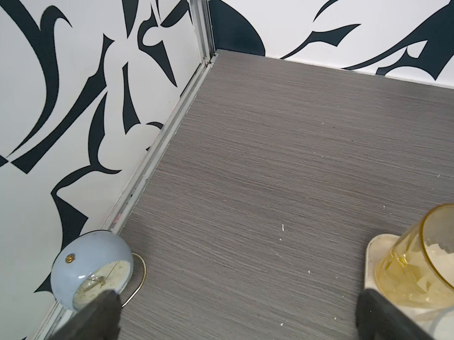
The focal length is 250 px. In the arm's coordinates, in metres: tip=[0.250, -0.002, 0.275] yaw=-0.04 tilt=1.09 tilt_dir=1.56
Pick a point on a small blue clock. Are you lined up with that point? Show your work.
Small blue clock: at (91, 273)
Going straight down, the gripper lands at: (242, 338)
Error right in the image ≈ -0.166 m
Error up in the image ≈ 0.054 m
Image right, in the arm's axes = (cos(yaw), sin(yaw)) = (cos(-0.04), sin(-0.04)) = (0.999, -0.040)
Image up, in the arm's axes = (-sin(yaw), cos(yaw)) = (0.040, 0.999)
Move = error right × image right + error up × image up = -0.166 × (0.999, -0.040) + 0.054 × (0.040, 0.999) = (-0.164, 0.061) m
New position = tip + move = (0.250, -0.002) + (-0.164, 0.061) = (0.086, 0.059) m
Length of the move = √((-0.164)² + 0.061²) = 0.175 m
Lined up (within 0.02 m)? 0.175 ≥ 0.02, so no
